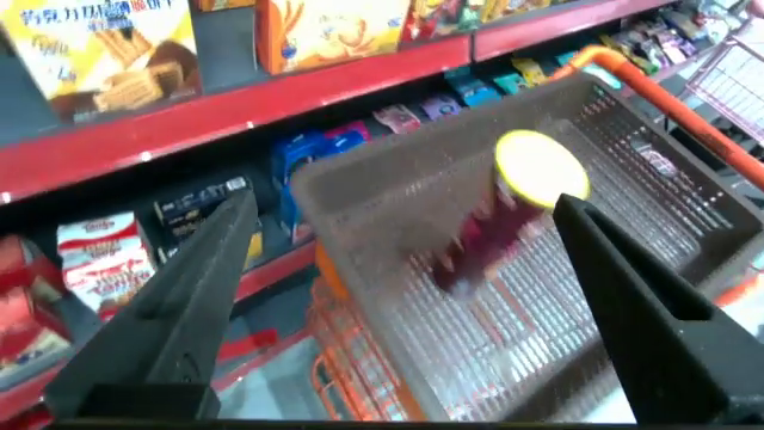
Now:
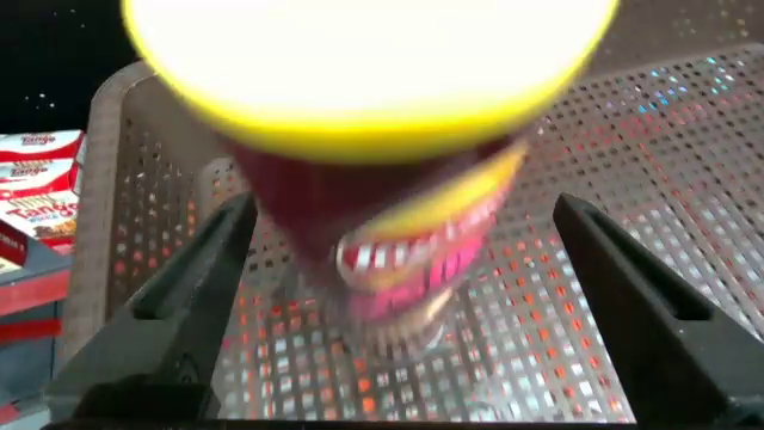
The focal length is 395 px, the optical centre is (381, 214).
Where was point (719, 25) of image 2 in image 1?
[547, 101]
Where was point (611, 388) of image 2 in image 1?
[552, 280]
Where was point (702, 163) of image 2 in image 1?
hidden
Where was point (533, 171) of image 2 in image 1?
[488, 186]
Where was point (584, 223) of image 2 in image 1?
on the gripper
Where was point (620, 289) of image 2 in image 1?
on the gripper
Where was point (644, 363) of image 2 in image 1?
on the gripper
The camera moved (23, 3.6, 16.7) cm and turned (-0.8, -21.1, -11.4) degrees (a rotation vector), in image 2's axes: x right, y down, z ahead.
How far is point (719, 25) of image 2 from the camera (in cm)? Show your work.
Same point in image 1: (547, 101)
Lens distortion: small
Corrected for the turn = (547, 101) rotated by (0.8, 21.1, 11.4) degrees = (791, 124)
Shift in y = 124 − 25 = 99 px
Pixels from centre = 124 − 214 = -90 px
Depth = (focal length × move down − pixels from centre × move ahead) / shift = (395 × 3.6 − (-90) × 16.7) / 99 = (1422 − (-1503)) / 99 = 2925 / 99 = 29.5 cm
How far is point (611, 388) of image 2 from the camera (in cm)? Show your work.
Same point in image 1: (552, 280)
Lens distortion: small
Corrected for the turn = (552, 280) rotated by (0.8, 21.1, 11.4) degrees = (744, 350)
Shift in x = 744 − 611 = 133 px
Pixels from centre = 744 − 381 = 363 px
Depth = (focal length × move right − pixels from centre × move ahead) / shift = (395 × 23 − 363 × 16.7) / 133 = (9085 − 6062.1) / 133 = 3022.9 / 133 = 22.7 cm
